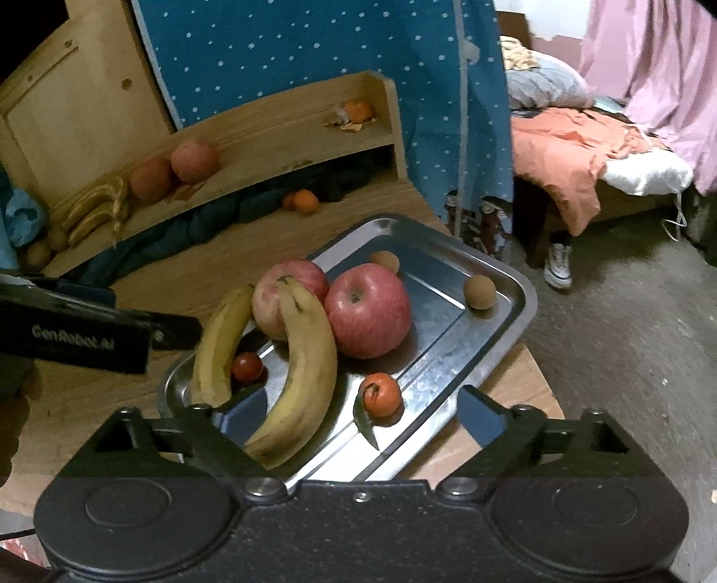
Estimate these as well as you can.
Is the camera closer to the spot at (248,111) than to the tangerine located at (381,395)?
Nope
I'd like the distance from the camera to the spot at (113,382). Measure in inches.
11.4
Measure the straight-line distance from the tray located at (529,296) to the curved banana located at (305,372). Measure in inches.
7.2
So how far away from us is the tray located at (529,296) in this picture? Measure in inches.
9.8
